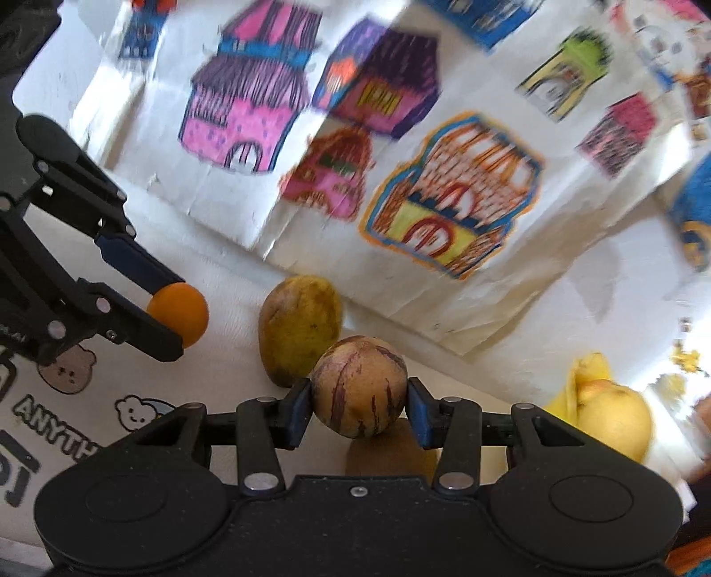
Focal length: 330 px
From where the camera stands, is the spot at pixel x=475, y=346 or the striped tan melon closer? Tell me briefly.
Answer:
That's the striped tan melon.
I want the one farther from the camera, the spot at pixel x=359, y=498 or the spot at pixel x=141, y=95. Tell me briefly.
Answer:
The spot at pixel x=141, y=95, I'd say.
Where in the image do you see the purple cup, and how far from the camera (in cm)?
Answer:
This image doesn't seem to have a purple cup in it.
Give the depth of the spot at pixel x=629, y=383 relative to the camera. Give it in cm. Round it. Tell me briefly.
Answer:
The camera is 25 cm from the spot at pixel x=629, y=383.
